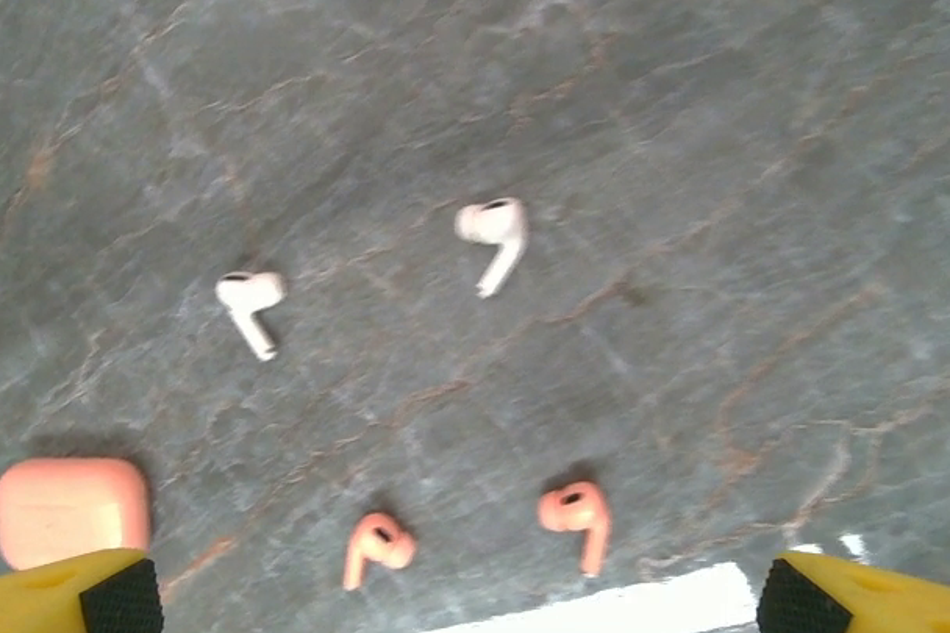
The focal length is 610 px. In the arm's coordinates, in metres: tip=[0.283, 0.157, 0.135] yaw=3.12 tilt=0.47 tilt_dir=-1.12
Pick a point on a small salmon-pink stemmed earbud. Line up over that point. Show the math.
Small salmon-pink stemmed earbud: at (572, 508)
Where the gripper would land: (535, 436)
Error right in the picture ≈ 0.012 m
Error up in the picture ≈ -0.021 m
Picture right, in the arm's axes = (cos(yaw), sin(yaw)) = (cos(3.12), sin(3.12)) = (-1.000, 0.022)
Picture up, in the arm's axes = (-sin(yaw), cos(yaw)) = (-0.022, -1.000)
Move = error right × picture right + error up × picture up = 0.012 × (-1.000, 0.022) + (-0.021) × (-0.022, -1.000) = (-0.012, 0.021) m
Goal = tip + move = (0.283, 0.157) + (-0.012, 0.021) = (0.271, 0.178) m
Length of the move = √((-0.012)² + 0.021²) = 0.024 m
Lined up before the move (within 0.02 m)? 0.024 ≥ 0.02, so no
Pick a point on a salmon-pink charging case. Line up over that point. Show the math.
Salmon-pink charging case: at (63, 508)
Where the gripper would land: (535, 436)
Error right in the picture ≈ -0.171 m
Error up in the picture ≈ -0.030 m
Picture right, in the arm's axes = (cos(yaw), sin(yaw)) = (cos(3.12), sin(3.12)) = (-1.000, 0.022)
Picture up, in the arm's axes = (-sin(yaw), cos(yaw)) = (-0.022, -1.000)
Move = error right × picture right + error up × picture up = -0.171 × (-1.000, 0.022) + (-0.030) × (-0.022, -1.000) = (0.172, 0.026) m
Goal = tip + move = (0.283, 0.157) + (0.172, 0.026) = (0.455, 0.183) m
Length of the move = √(0.172² + 0.026²) = 0.174 m
Lined up before the move (within 0.02 m)? 0.174 ≥ 0.02, so no
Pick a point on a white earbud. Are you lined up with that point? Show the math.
White earbud: at (247, 294)
Where the gripper would land: (535, 436)
Error right in the picture ≈ -0.101 m
Error up in the picture ≈ 0.049 m
Picture right, in the arm's axes = (cos(yaw), sin(yaw)) = (cos(3.12), sin(3.12)) = (-1.000, 0.022)
Picture up, in the arm's axes = (-sin(yaw), cos(yaw)) = (-0.022, -1.000)
Move = error right × picture right + error up × picture up = -0.101 × (-1.000, 0.022) + 0.049 × (-0.022, -1.000) = (0.100, -0.051) m
Goal = tip + move = (0.283, 0.157) + (0.100, -0.051) = (0.383, 0.106) m
Length of the move = √(0.100² + (-0.051)²) = 0.112 m
Lined up (within 0.02 m)? 0.112 ≥ 0.02, so no
